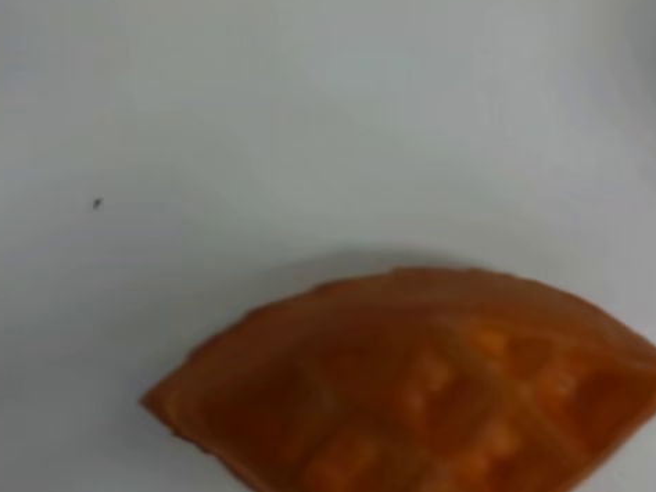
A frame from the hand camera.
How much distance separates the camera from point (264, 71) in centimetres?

19.0 centimeters, roughly.

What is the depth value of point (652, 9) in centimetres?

Depth: 19.3 centimeters.

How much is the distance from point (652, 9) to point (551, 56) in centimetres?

Looks like 2.6 centimeters.

